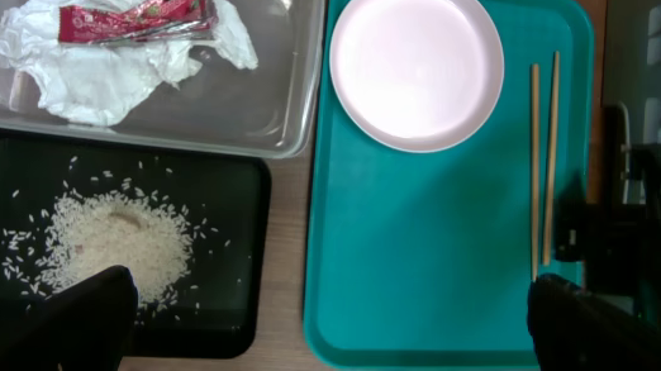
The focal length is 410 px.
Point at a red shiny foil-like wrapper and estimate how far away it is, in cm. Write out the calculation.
Location: (176, 15)
Endpoints: (58, 40), (212, 4)
Size in pixels = √((212 − 58)² + (40 − 4)²) = 158 px
Real size ≈ 13.3 cm
Distance from the camera = focal length × real size / size in pixels = 410 × 13.3 / 158 = 34.5 cm
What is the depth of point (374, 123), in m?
0.431
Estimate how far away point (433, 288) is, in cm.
43.9
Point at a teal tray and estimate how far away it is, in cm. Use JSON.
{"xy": [418, 281], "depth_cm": 43.7}
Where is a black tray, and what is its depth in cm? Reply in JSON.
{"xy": [1, 162], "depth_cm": 37.7}
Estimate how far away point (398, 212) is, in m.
0.436
